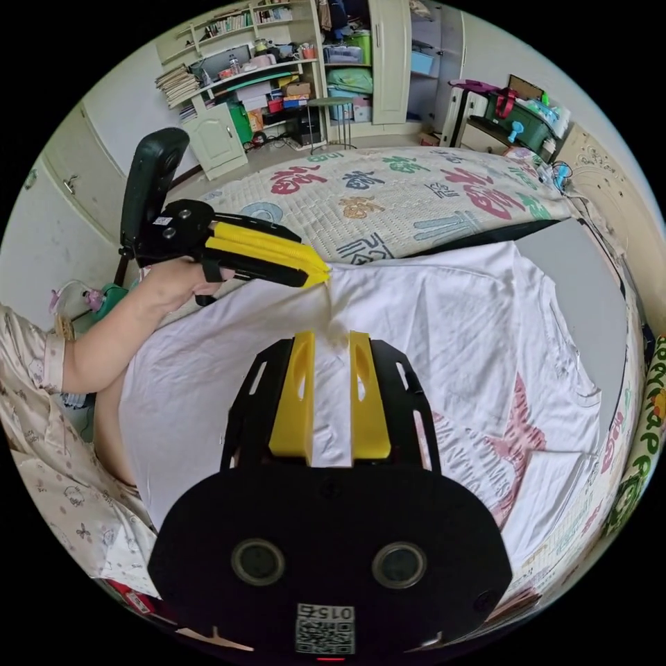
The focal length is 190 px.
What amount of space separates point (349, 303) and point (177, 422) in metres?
0.249

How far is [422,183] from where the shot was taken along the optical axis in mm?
338

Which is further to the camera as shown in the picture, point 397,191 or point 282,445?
point 397,191

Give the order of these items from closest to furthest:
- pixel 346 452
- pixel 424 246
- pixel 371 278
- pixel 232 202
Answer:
pixel 346 452
pixel 371 278
pixel 424 246
pixel 232 202

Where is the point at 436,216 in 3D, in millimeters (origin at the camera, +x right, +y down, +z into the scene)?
(201, -230, 296)

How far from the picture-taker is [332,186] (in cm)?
34.5

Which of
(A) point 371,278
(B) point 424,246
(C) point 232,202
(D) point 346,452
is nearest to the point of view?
(D) point 346,452

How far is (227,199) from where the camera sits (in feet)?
1.152

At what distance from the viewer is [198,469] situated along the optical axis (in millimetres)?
162

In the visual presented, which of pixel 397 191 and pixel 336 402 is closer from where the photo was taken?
pixel 336 402

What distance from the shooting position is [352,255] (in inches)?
10.94

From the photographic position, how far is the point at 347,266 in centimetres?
23.2

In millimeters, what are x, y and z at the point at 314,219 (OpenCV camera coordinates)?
(-27, -212, 311)

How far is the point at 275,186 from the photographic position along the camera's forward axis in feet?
1.184

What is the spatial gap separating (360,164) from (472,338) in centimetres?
50.1

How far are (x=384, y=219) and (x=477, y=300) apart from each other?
0.205m

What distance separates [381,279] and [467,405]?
0.545 feet

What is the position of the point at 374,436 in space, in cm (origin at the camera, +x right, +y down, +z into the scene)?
(1.6, 3.5, 6.3)

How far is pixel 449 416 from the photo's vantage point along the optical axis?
0.162 m

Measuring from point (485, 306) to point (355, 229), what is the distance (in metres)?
0.228

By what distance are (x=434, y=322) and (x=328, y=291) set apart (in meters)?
0.124

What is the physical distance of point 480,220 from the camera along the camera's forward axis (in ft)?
0.968
